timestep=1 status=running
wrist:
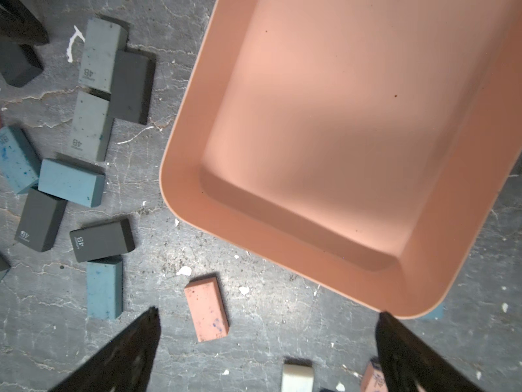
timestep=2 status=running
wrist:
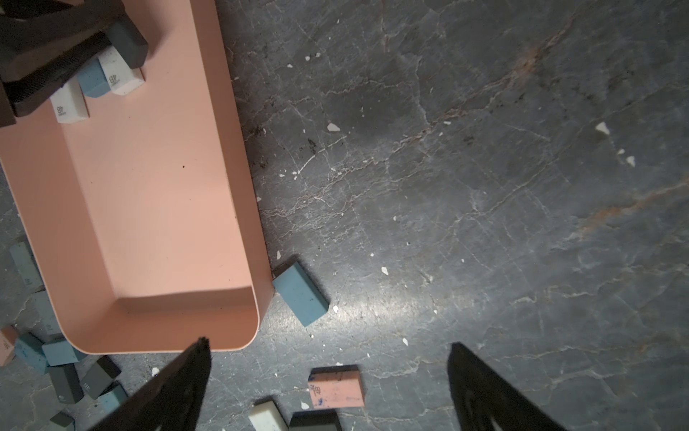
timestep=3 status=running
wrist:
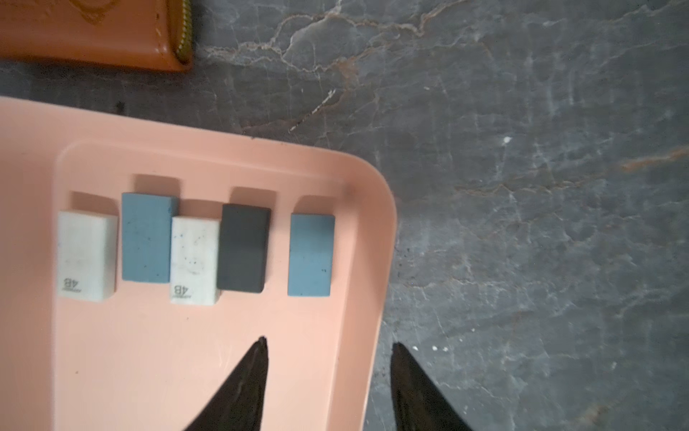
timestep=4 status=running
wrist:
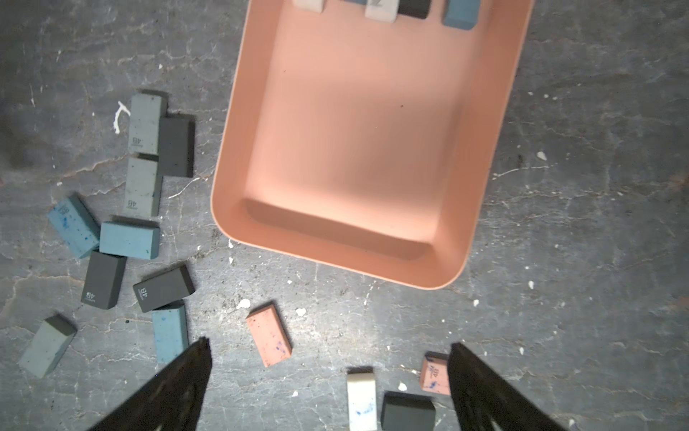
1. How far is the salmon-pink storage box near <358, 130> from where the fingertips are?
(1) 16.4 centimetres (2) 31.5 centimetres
(1)
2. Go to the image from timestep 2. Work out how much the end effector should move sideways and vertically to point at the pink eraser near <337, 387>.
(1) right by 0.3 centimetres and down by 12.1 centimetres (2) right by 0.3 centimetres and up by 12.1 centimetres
(1)
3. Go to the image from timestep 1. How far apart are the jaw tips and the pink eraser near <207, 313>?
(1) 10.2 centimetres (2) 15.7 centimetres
(1)
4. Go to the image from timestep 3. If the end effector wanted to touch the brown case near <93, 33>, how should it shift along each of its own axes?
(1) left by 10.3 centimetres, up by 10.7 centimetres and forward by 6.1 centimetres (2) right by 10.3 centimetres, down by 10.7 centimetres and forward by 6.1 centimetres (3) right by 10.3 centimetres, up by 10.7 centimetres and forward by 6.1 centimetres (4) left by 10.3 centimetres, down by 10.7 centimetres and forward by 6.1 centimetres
(1)
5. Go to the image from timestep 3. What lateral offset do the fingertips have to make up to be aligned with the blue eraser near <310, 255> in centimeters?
Left by 1.4 centimetres
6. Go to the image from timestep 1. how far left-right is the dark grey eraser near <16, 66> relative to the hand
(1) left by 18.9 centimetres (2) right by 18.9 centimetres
(1)
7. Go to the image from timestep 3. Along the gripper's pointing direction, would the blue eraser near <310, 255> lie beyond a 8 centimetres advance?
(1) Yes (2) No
(2)
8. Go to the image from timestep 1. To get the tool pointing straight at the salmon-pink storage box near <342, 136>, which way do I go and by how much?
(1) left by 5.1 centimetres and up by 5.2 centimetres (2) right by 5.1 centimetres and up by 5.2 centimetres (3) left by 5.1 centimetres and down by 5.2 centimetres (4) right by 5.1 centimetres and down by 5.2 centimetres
(2)
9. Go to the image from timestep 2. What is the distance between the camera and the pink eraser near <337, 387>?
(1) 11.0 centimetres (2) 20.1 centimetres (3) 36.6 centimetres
(2)
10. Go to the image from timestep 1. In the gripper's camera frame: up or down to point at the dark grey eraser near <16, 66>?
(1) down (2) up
(2)
